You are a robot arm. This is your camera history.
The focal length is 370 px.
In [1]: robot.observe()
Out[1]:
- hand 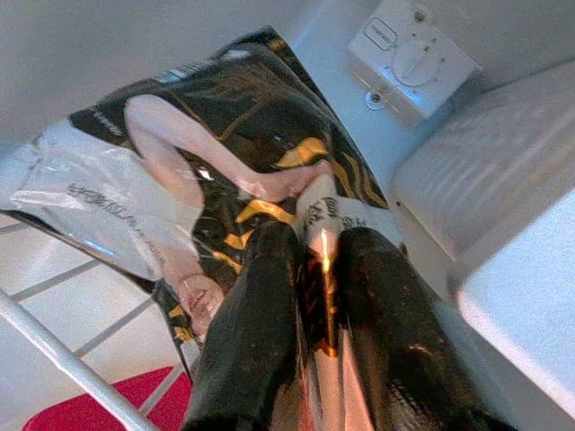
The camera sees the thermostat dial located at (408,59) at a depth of 266 millimetres.
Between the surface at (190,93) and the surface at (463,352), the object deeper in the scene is the surface at (190,93).
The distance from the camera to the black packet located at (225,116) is 120 millimetres.
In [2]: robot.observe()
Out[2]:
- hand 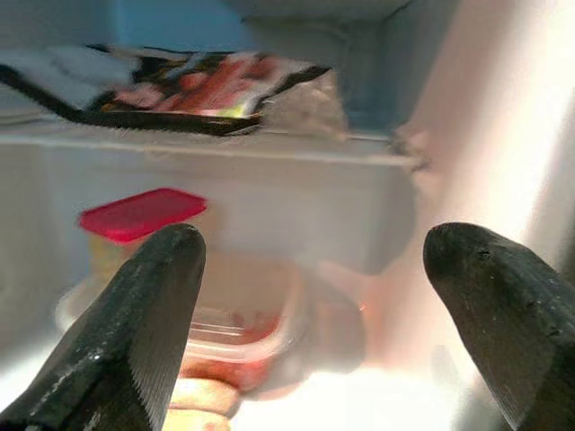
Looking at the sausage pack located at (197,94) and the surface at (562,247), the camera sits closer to the surface at (562,247).
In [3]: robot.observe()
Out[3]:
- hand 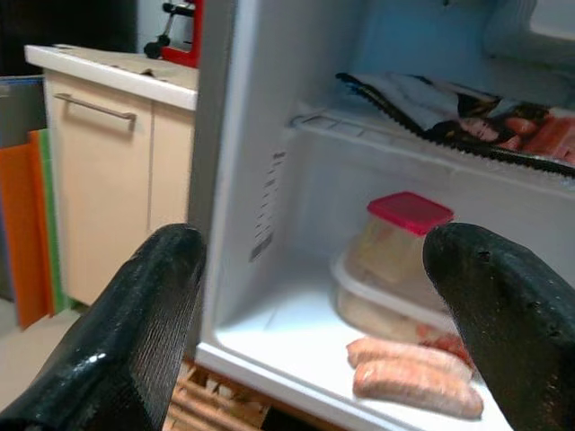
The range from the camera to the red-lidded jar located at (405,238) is 334 millimetres.
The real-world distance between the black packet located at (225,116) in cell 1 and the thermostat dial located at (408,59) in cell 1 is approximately 200 millimetres.
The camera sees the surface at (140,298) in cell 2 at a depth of 63 millimetres.
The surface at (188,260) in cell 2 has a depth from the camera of 84 millimetres.
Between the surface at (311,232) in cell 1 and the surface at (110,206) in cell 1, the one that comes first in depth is the surface at (311,232) in cell 1.
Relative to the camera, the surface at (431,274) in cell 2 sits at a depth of 100 millimetres.
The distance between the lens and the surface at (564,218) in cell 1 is 76 millimetres.
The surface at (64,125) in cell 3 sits 840 millimetres from the camera.
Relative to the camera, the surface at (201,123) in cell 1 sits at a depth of 118 millimetres.
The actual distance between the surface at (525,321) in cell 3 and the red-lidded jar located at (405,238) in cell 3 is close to 278 millimetres.
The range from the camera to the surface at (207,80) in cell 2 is 220 millimetres.
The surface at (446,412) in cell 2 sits 163 millimetres from the camera.
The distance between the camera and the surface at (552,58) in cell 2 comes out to 116 millimetres.
